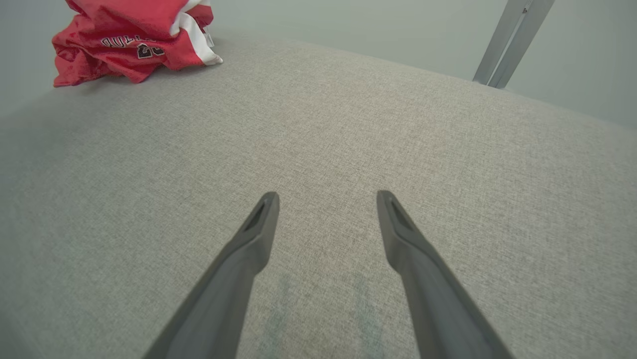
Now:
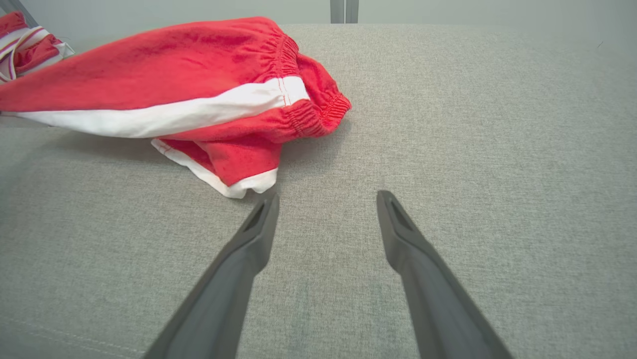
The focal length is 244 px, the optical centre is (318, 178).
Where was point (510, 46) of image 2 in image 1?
out of view
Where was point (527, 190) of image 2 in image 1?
out of view
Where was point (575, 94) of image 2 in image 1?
out of view
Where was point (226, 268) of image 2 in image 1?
on the gripper
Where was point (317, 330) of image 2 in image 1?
out of view
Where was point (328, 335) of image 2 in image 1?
out of view
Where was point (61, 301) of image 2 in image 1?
out of view
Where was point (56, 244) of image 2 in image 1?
[140, 322]
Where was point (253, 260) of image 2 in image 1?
on the gripper
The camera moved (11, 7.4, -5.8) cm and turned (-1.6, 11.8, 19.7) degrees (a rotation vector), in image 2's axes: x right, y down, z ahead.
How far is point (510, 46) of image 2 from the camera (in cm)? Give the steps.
Same point in image 1: out of view, so can't triangulate
Estimated depth ≈ 32.3 cm
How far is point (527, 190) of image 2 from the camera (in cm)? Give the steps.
Same point in image 1: out of view, so can't triangulate
Estimated depth ≈ 18.7 cm
